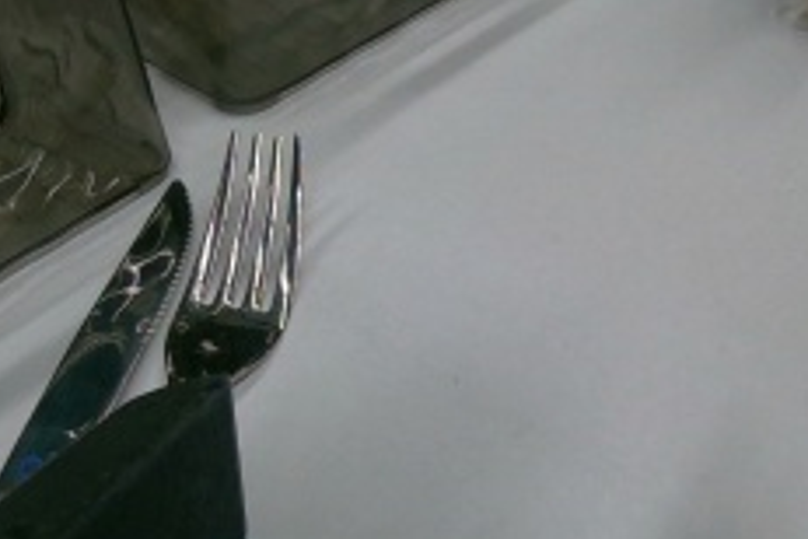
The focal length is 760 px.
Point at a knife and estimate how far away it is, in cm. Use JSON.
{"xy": [120, 323], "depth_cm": 16.2}
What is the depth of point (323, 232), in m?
0.19
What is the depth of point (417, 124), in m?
0.22
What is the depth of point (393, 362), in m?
0.17
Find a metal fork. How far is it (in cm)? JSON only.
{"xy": [232, 313], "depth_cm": 16.8}
